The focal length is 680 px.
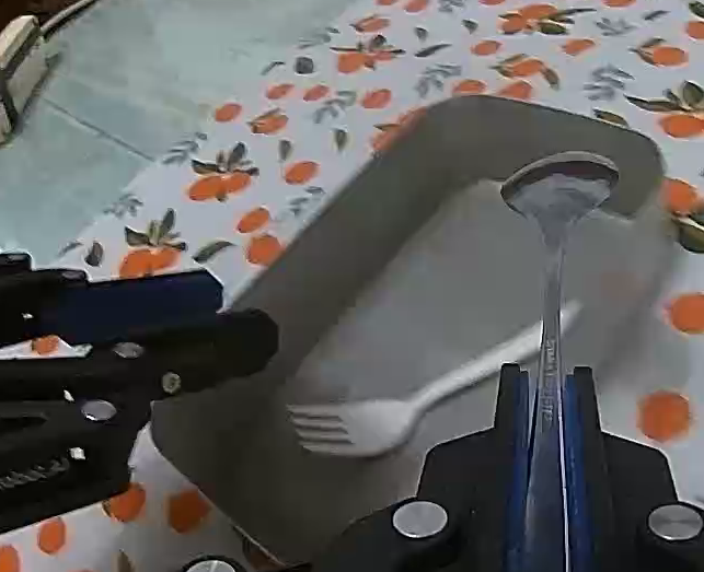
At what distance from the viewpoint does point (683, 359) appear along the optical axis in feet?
0.777

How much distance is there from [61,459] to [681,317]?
22.9 centimetres

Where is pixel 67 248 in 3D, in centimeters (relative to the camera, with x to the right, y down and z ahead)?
(-20.2, -2.1, 44.4)

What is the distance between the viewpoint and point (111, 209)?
1.492ft

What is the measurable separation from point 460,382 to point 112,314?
0.139 metres

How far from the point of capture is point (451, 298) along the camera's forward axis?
11.68 inches

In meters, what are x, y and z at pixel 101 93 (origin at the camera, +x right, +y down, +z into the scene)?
(-0.260, -0.180, 0.625)

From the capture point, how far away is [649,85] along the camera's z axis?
34.6cm

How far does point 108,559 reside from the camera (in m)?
0.274

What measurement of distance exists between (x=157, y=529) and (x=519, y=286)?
19.4 centimetres

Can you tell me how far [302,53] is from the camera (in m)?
0.505

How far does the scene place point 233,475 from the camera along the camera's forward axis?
0.905 ft

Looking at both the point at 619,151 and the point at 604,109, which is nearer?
the point at 619,151

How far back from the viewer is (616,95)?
1.144ft

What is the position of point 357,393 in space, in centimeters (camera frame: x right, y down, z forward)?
(0.1, 4.5, 28.3)

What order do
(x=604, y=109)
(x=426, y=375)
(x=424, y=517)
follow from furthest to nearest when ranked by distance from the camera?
(x=604, y=109) → (x=426, y=375) → (x=424, y=517)

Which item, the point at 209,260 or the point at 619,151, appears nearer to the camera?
the point at 619,151

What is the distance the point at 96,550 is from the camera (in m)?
0.279

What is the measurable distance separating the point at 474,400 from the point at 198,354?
0.127 meters

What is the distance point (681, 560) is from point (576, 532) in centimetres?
1.5

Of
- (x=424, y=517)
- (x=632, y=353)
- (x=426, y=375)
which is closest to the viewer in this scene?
(x=424, y=517)

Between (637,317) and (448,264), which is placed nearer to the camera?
(637,317)
